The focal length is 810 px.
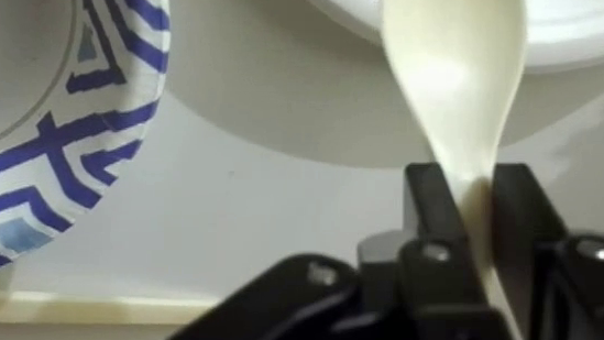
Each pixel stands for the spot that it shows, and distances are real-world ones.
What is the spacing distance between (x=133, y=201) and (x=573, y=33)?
0.154 metres

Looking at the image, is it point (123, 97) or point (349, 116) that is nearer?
point (123, 97)

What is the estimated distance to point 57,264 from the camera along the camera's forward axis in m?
0.276

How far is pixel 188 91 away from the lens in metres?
0.255

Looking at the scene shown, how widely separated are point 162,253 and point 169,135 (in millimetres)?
45

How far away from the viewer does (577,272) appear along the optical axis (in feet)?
0.400

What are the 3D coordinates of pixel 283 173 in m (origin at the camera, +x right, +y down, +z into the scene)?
(-0.006, 0.001, 0.277)

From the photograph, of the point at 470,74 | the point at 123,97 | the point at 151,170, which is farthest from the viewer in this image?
the point at 151,170

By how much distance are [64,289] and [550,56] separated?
18.0 cm

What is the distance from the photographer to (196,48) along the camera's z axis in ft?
0.817

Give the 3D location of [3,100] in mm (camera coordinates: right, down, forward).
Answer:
(-88, -21, 242)

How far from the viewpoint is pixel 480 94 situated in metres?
0.170

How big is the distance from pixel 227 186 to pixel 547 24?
4.65 inches

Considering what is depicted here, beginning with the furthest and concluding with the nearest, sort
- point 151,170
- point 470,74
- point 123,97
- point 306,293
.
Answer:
point 151,170
point 123,97
point 470,74
point 306,293

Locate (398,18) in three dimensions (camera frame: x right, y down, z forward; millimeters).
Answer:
(21, -33, 171)

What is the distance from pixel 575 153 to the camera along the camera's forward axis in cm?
29.7

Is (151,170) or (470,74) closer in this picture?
(470,74)

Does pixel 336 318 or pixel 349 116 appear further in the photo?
pixel 349 116

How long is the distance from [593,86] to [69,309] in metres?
0.198

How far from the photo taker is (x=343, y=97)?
0.877ft

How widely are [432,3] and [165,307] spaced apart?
16.3 cm

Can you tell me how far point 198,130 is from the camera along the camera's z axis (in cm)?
26.2

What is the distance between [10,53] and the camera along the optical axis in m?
0.237
